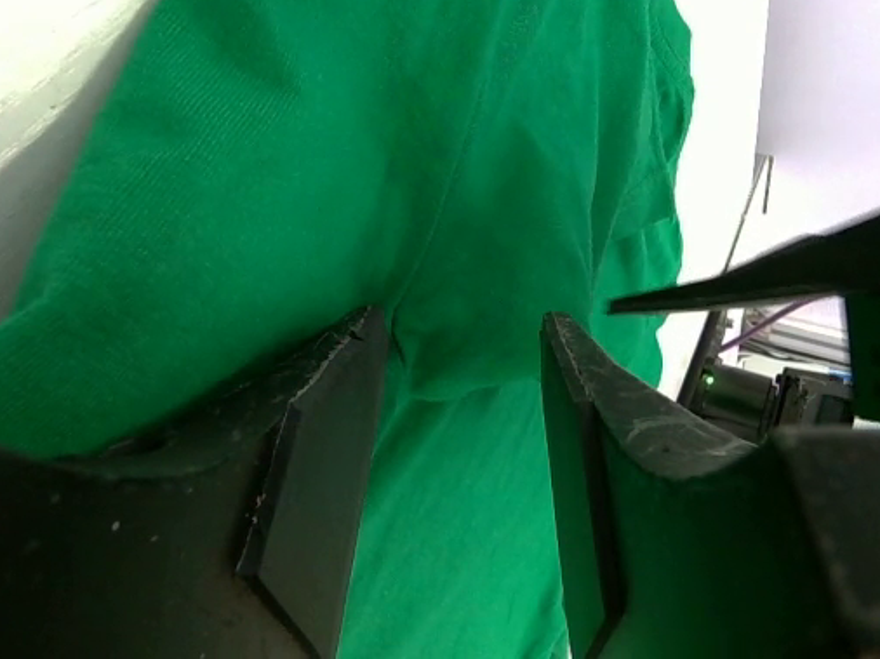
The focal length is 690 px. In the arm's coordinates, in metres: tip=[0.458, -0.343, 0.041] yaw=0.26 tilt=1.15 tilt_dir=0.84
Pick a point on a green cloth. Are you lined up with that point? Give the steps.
Green cloth: pixel (404, 94)
Spot straight below the gripper: (398, 309)
Offset right in the image ≈ 0.002 m
Offset up in the image ≈ 0.048 m
Image right, in the arm's axes = (cos(yaw), sin(yaw)) = (cos(0.26), sin(0.26)) = (0.966, 0.257)
Image up, in the arm's axes = (-sin(yaw), cos(yaw)) = (-0.257, 0.966)
Move = offset right * image right + offset up * image up = 0.002 * (0.966, 0.257) + 0.048 * (-0.257, 0.966) = (-0.010, 0.047) m
New position = tip + move = (0.458, -0.343) + (-0.010, 0.047) = (0.448, -0.296) m
Length of the move = sqrt((-0.010)^2 + 0.047^2) = 0.048 m
Lined up (within 0.02 m)? 0.048 >= 0.02, so no
